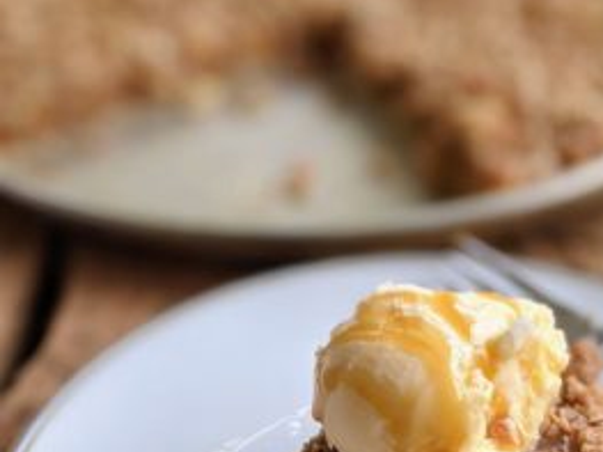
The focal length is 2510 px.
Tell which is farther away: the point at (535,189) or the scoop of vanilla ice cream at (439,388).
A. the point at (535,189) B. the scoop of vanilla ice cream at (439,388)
A.
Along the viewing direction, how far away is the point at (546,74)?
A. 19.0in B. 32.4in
B.
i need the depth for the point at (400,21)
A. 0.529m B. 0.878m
B.
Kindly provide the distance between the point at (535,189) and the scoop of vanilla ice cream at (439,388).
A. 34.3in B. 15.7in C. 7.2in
C.
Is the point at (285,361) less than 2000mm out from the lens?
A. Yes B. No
A.
